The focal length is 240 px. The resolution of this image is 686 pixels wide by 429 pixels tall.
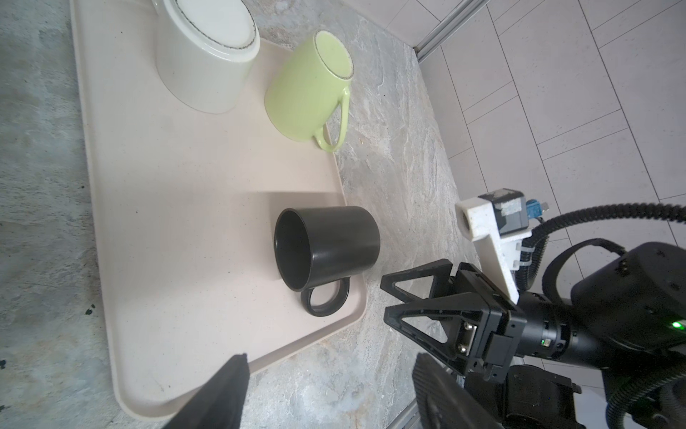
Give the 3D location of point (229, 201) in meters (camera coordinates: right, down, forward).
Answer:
(-0.113, -0.028, 0.264)

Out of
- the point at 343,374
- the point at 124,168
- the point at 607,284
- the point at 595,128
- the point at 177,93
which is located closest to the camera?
the point at 607,284

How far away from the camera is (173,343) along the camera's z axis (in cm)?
20.6

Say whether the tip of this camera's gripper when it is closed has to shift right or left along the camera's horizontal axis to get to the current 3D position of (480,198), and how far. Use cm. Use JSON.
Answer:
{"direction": "right", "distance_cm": 13.5}

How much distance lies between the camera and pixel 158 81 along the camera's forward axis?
0.250 m

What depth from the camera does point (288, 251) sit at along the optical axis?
0.277m

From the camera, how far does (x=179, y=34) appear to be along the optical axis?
0.200 m

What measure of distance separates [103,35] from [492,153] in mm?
763

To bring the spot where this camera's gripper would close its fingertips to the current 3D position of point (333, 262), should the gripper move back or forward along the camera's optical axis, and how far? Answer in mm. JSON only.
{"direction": "forward", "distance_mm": 147}

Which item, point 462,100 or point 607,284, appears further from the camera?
point 462,100

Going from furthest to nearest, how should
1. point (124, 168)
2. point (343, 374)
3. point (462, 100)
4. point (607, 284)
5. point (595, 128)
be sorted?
point (462, 100) > point (595, 128) > point (343, 374) > point (124, 168) > point (607, 284)

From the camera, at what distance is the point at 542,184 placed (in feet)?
1.860

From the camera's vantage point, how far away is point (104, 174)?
204 millimetres

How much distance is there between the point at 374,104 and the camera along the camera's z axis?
1.623ft

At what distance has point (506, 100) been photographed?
601mm

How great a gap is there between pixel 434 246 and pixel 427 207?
0.267 feet

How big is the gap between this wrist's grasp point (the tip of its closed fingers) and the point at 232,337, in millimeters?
177

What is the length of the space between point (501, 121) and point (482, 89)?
0.316ft

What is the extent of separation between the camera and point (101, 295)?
18.9 centimetres

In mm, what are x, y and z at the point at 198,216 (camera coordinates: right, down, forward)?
(-134, -12, 242)

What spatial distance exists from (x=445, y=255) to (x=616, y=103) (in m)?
0.425

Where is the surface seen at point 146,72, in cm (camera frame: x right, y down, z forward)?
(-18.8, -15.0, 24.5)

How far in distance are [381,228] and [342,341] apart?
0.184 meters

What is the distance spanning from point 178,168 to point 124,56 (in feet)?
0.375

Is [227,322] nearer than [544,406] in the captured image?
Yes

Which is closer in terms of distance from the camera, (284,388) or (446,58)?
(284,388)

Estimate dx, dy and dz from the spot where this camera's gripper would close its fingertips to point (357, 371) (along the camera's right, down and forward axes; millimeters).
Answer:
(36, 126, 224)
